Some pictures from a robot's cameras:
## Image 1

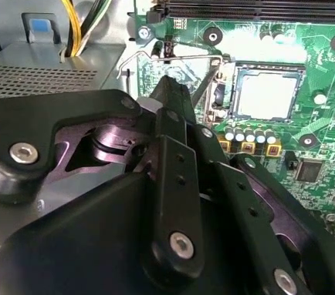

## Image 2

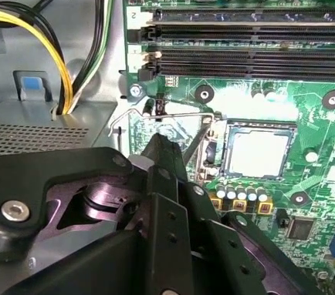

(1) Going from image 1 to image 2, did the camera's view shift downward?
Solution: no
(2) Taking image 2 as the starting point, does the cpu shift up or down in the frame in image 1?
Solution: up
